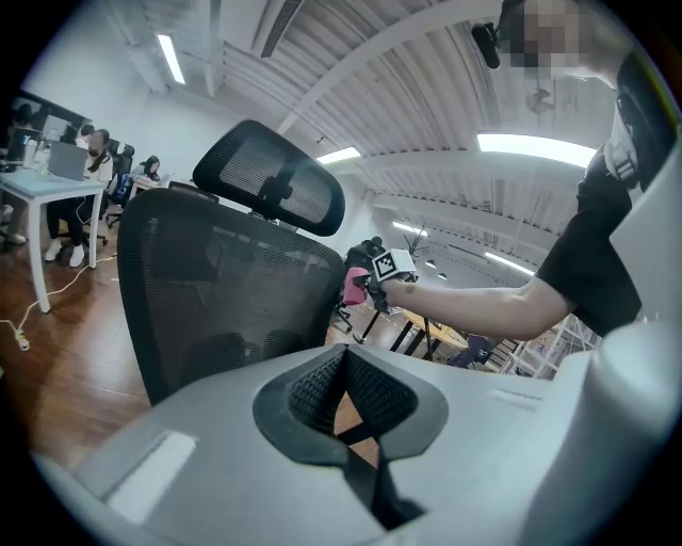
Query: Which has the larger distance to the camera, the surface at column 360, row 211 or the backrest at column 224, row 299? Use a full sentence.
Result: Comparing the surface at column 360, row 211 with the backrest at column 224, row 299, the object at greater depth is the surface at column 360, row 211.
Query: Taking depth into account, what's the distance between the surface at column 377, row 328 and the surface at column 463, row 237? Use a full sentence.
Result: The vector from the surface at column 377, row 328 to the surface at column 463, row 237 has a length of 3.68 m.
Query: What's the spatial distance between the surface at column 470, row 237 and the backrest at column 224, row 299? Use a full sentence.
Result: The 3D distance between the surface at column 470, row 237 and the backrest at column 224, row 299 comes to 5.27 m.
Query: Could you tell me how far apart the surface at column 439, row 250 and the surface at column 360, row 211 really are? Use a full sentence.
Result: The surface at column 439, row 250 and the surface at column 360, row 211 are 2.87 m apart.
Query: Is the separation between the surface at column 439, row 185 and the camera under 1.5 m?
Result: no
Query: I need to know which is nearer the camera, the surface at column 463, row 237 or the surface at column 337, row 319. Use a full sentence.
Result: Of the surface at column 463, row 237 and the surface at column 337, row 319, nearest the camera position is the surface at column 337, row 319.
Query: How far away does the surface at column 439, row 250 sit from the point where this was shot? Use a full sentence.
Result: The distance from the camera to the surface at column 439, row 250 is 4.84 m.
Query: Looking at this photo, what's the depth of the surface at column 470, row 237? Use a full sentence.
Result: From where the picture was taken, the surface at column 470, row 237 is about 3.82 m away.
